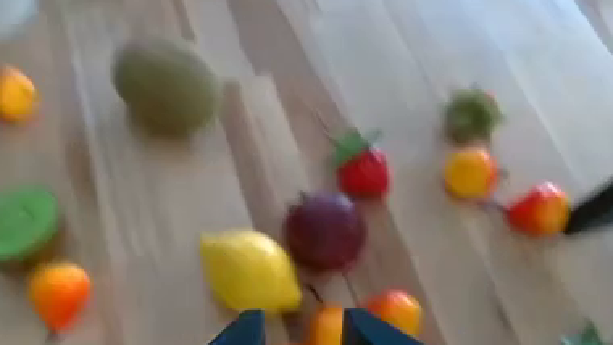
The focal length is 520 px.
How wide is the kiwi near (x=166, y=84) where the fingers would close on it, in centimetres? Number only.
5.4
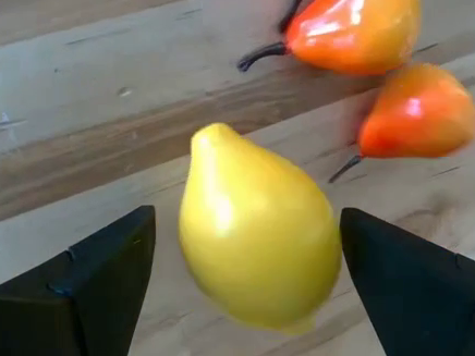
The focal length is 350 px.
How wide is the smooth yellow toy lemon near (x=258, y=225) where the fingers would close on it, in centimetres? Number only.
4.5
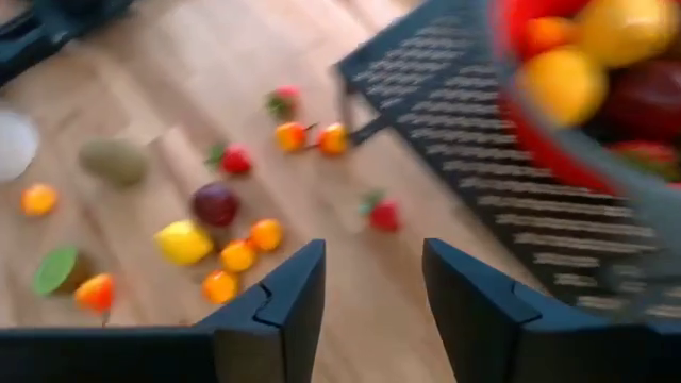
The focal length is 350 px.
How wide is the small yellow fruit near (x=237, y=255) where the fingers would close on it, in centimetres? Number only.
3.1
